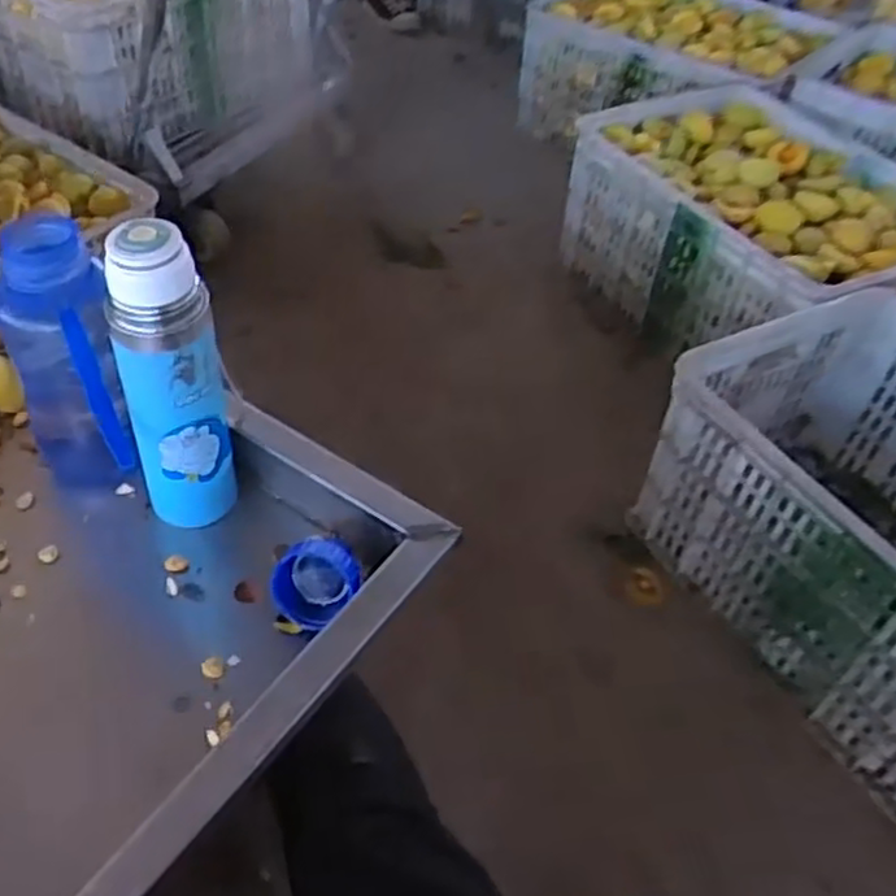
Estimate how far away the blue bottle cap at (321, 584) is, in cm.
60.2
